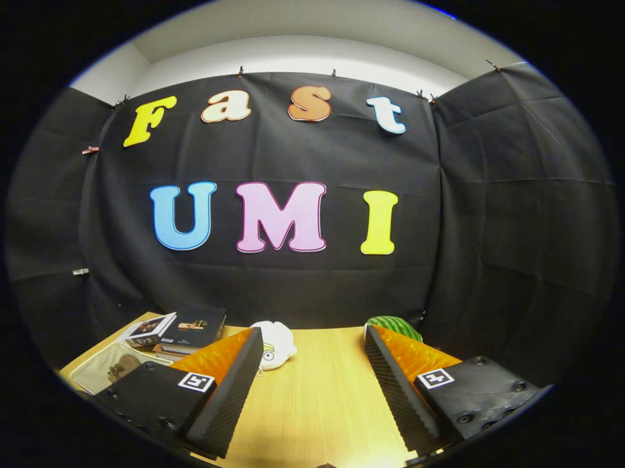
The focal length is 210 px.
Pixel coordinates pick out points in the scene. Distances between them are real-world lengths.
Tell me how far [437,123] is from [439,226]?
727 mm

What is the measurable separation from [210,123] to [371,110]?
787 mm

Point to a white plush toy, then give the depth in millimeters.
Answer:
(277, 344), 501 millimeters

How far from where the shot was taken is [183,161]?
768 millimetres

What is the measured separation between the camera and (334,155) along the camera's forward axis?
0.870 m

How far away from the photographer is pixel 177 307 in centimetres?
78.1

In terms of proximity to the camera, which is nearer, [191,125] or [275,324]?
[275,324]

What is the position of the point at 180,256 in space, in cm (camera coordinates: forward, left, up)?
(78.4, 56.3, -10.4)

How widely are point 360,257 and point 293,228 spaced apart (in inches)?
12.54

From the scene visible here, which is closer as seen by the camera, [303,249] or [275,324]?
[275,324]

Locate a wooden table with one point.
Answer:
(317, 403)

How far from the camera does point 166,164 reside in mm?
754

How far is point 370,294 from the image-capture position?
916 mm

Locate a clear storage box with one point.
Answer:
(112, 370)

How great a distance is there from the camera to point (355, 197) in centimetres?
88.8

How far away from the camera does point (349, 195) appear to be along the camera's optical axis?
884 mm

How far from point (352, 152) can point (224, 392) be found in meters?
0.984

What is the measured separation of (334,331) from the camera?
0.693 meters

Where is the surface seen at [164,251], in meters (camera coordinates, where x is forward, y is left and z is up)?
(0.770, 0.648, -0.078)

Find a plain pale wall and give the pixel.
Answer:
(310, 45)

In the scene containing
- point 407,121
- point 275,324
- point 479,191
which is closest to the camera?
point 275,324
